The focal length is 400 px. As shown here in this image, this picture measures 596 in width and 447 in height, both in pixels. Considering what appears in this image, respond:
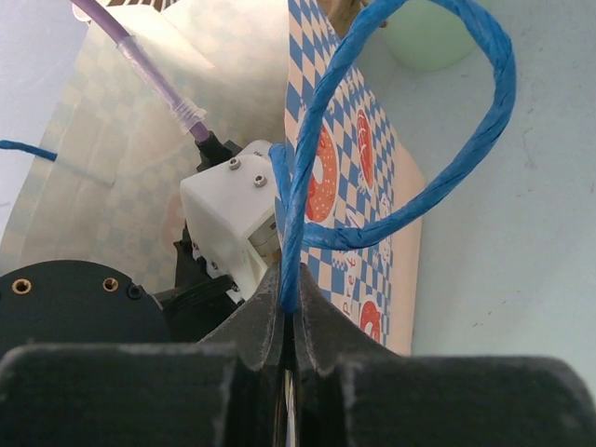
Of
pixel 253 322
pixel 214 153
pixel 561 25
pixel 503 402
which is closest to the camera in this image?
pixel 503 402

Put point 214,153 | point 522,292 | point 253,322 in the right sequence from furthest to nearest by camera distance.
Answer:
point 522,292
point 214,153
point 253,322

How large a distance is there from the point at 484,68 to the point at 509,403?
1.461 ft

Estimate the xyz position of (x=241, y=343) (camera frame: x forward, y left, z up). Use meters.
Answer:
(0.077, 0.011, -0.023)

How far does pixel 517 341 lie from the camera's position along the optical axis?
13.32 inches

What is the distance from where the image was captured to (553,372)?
0.033 m

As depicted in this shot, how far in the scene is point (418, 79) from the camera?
440mm

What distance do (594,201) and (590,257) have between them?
1.85 inches

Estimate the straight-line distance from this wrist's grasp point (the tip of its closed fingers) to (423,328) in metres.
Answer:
0.272

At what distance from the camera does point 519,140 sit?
1.223 feet

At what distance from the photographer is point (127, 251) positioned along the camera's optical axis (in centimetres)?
24.9

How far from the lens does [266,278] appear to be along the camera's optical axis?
0.121 metres

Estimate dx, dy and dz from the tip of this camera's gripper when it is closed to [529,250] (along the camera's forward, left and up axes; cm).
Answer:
(20.0, -20.4, -0.6)

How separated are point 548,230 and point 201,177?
12.12 inches

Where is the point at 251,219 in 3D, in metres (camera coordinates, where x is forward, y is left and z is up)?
(0.166, 0.019, 0.002)

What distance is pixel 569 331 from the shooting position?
0.322 m

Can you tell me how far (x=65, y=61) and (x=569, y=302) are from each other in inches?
29.28

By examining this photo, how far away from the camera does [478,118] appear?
397 mm

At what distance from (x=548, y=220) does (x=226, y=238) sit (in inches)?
11.86

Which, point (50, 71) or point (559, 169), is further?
point (50, 71)

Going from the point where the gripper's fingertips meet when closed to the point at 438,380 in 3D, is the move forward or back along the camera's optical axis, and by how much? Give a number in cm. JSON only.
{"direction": "back", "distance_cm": 11.7}

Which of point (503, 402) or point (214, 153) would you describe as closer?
point (503, 402)

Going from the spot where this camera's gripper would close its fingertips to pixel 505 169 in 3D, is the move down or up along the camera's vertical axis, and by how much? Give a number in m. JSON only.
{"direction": "up", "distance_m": 0.068}

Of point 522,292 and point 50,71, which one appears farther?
point 50,71

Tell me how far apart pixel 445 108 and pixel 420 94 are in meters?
0.034

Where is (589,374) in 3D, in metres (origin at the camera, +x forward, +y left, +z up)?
(0.309, -0.225, -0.117)

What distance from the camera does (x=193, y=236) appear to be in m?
0.205
